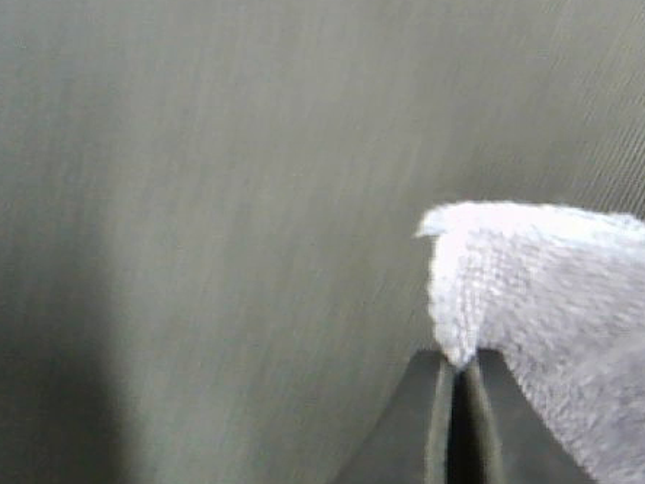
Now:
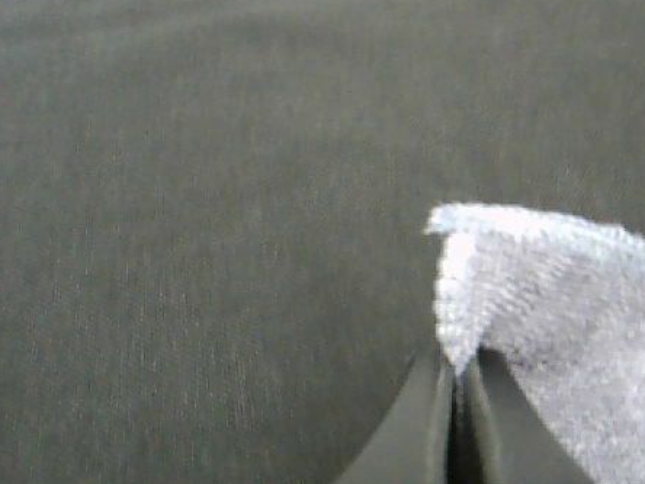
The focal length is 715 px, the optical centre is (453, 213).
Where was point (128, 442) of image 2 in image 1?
[216, 141]
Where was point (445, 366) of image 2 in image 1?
on the gripper
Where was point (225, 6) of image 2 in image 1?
out of view
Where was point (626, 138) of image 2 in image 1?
out of view
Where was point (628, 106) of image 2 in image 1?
out of view
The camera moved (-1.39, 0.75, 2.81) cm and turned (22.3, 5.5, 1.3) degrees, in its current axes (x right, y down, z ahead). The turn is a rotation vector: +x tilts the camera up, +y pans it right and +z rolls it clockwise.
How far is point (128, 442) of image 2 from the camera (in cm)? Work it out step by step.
Same point in image 1: (216, 141)
Lens distortion: small
Corrected for the turn = (216, 141) rotated by (-22.3, -5.5, -1.3) degrees = (126, 435)
Shift in y = 435 − 442 = -7 px, too small to triangulate
Estimated depth ≈ 21.5 cm
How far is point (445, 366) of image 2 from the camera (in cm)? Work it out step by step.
Same point in image 1: it moves with the camera, so can't triangulate
Estimated depth ≈ 10.8 cm
